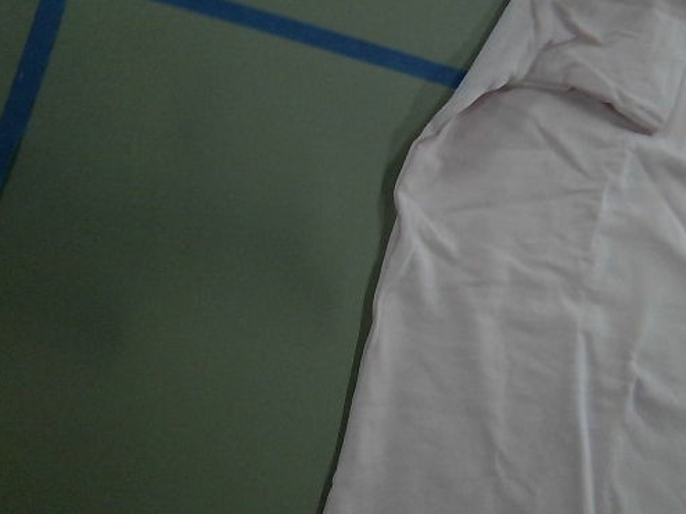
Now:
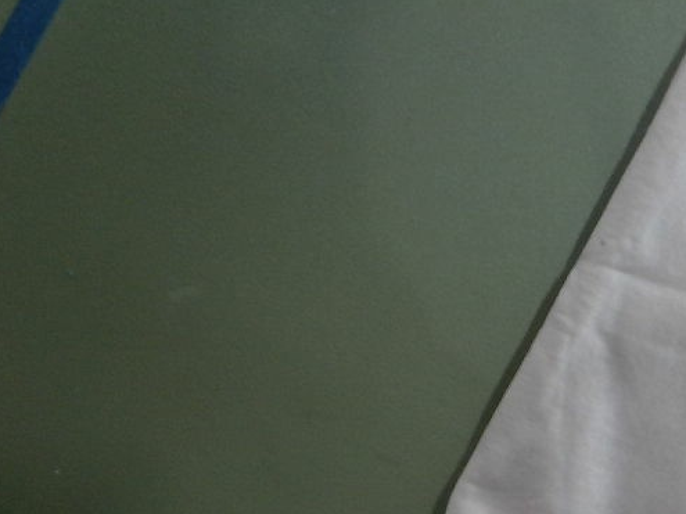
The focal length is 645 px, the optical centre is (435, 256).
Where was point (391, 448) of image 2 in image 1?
out of view
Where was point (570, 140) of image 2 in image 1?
out of view
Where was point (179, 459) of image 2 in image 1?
out of view
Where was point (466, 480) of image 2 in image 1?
out of view
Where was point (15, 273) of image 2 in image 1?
out of view
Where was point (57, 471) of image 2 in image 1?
out of view
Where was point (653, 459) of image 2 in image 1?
out of view
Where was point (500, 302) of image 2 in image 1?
out of view
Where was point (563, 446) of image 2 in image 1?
out of view
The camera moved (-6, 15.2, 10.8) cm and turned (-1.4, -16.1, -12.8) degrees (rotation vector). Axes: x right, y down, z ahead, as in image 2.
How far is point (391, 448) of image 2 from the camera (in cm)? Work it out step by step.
Match in image 1: out of view, so can't triangulate
Depth ~ 15.6 cm
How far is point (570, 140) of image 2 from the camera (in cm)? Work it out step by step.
Match in image 1: out of view, so can't triangulate
Depth ~ 16.1 cm
